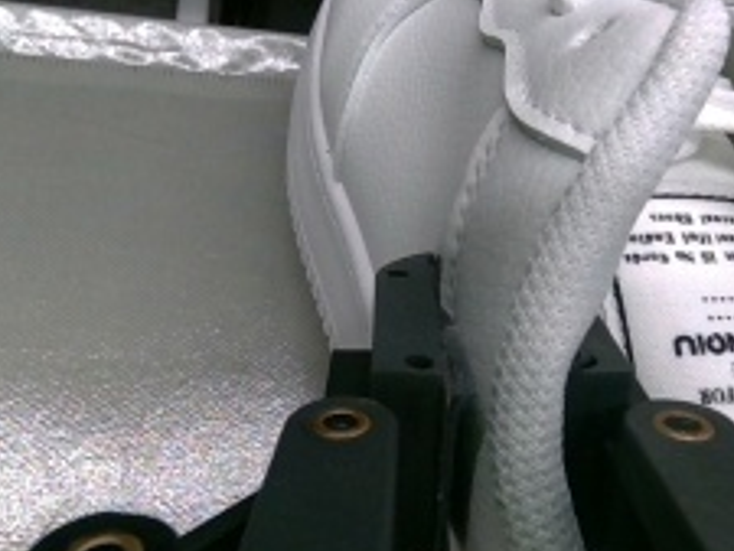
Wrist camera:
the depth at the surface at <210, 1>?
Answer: 163.6 cm.
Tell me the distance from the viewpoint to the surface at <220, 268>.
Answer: 18.6 cm.
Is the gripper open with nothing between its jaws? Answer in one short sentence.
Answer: No, it has part of a white item between its jaws.
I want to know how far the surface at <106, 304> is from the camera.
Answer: 17.1 cm.
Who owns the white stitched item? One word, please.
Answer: Unknown
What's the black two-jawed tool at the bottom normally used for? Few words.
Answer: Gripping and holding objects
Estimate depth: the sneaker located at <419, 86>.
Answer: 13.4 cm.
